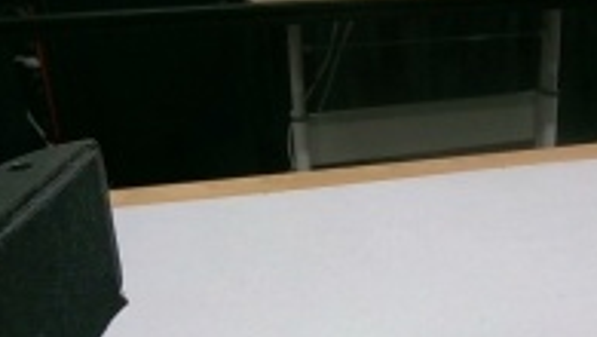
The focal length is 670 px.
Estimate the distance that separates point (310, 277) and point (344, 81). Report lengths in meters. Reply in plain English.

About 1.95m apart.

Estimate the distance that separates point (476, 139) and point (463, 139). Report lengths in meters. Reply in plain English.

About 0.04m apart.

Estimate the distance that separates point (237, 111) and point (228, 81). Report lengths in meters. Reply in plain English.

About 0.10m apart.

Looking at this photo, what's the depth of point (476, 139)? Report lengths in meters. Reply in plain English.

Depth: 2.16m.

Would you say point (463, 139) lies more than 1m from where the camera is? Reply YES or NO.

YES

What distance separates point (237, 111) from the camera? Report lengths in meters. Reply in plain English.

Roughly 2.24m from the viewpoint.

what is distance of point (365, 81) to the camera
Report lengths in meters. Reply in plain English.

About 2.32m.

